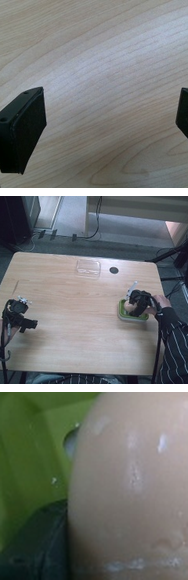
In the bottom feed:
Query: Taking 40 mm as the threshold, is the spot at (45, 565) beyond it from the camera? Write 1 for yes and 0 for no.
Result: 1
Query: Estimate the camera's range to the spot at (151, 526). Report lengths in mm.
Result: 72 mm.
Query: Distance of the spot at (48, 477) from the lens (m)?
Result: It's 0.115 m away.
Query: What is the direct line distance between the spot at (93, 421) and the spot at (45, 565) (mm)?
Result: Looks like 33 mm.
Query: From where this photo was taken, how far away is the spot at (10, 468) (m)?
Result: 0.103 m or so.
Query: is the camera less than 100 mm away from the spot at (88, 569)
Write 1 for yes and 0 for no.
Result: 1
